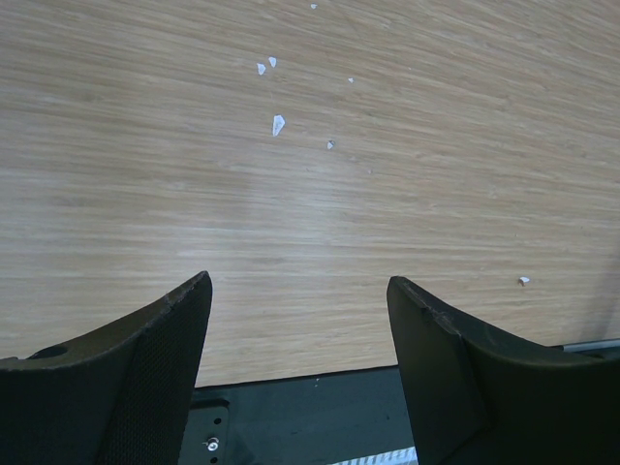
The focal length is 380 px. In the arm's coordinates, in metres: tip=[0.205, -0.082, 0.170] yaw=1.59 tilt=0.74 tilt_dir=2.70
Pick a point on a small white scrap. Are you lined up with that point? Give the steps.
Small white scrap: at (278, 120)
Where the gripper would land if lowered vertically: (226, 215)
Offset right in the picture ≈ 0.042 m
Offset up in the picture ≈ 0.071 m
Picture right, in the arm's axes = (cos(yaw), sin(yaw)) = (cos(1.59), sin(1.59)) = (-0.019, 1.000)
Picture up, in the arm's axes = (-sin(yaw), cos(yaw)) = (-1.000, -0.019)
Move = offset right × picture right + offset up × picture up = 0.042 × (-0.019, 1.000) + 0.071 × (-1.000, -0.019) = (-0.072, 0.041) m
New position = tip + move = (0.205, -0.082) + (-0.072, 0.041) = (0.133, -0.041) m
Length of the move = √((-0.072)² + 0.041²) = 0.083 m
Lined up (within 0.02 m)? 0.083 ≥ 0.02, so no
